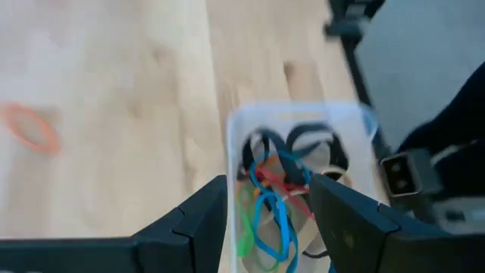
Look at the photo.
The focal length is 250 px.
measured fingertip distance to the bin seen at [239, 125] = 18.7 cm
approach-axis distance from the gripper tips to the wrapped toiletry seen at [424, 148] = not in the image
